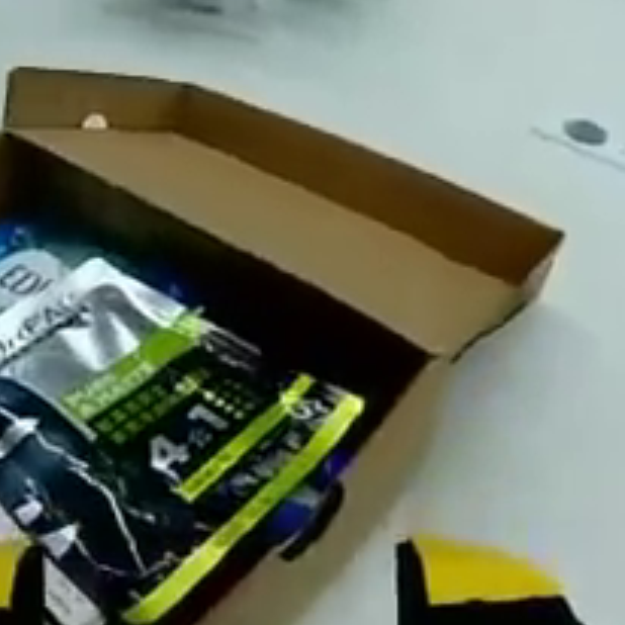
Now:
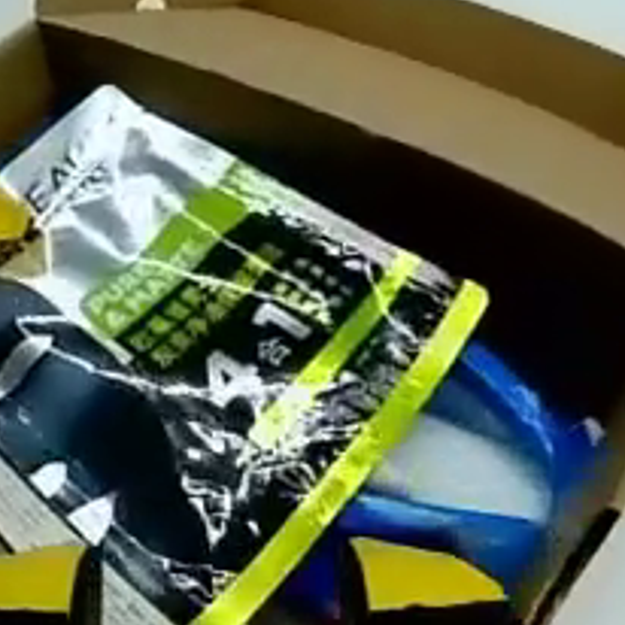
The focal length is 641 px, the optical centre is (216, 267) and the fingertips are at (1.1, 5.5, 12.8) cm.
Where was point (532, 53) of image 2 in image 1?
[397, 186]
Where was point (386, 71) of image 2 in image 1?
[278, 201]
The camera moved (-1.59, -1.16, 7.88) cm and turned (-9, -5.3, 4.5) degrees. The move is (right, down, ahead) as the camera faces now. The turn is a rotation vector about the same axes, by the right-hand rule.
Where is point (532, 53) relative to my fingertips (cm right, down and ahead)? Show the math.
Match in image 1: (397, 186)
Lens distortion: too large to triangulate
Estimated depth: about 26.9 cm
Right of the camera: about 15.2 cm
Down from the camera: about -10.3 cm
From the fingertips = (right, down, depth) - fingertips = (15.2, -10.3, 26.9) - (1.1, 5.5, 12.8) = (14.1, -15.8, 14.1) cm
Is that point where the fingertips would close? no
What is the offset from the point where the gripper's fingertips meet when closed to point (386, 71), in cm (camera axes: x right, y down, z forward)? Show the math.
Match in image 1: (278, 201)
Lens distortion: too large to triangulate
Estimated depth: about 28.6 cm
Right of the camera: about 8.1 cm
Down from the camera: about -9.3 cm
From the fingertips = (right, down, depth) - fingertips = (8.1, -9.3, 28.6) - (1.1, 5.5, 12.8) = (7.0, -14.8, 15.8) cm
Is that point where the fingertips would close? no
